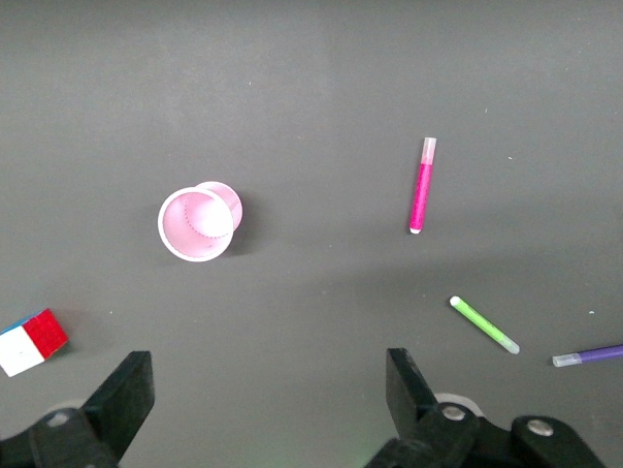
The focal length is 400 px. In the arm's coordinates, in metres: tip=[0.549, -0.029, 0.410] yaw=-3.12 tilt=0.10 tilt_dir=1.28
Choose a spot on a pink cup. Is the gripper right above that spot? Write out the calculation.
Pink cup: pixel (200, 217)
Going straight down, the gripper lands at: (297, 214)
Offset right in the image ≈ -0.136 m
Offset up in the image ≈ 0.001 m
Image right, in the arm's axes = (cos(yaw), sin(yaw)) = (cos(-3.12), sin(-3.12)) = (-1.000, -0.022)
Image up, in the arm's axes = (-sin(yaw), cos(yaw)) = (0.022, -1.000)
Move = offset right * image right + offset up * image up = -0.136 * (-1.000, -0.022) + 0.001 * (0.022, -1.000) = (0.136, 0.002) m
New position = tip + move = (0.549, -0.029) + (0.136, 0.002) = (0.685, -0.027) m
Length of the move = sqrt(0.136^2 + 0.002^2) = 0.136 m
Lined up (within 0.02 m)? 0.136 >= 0.02, so no
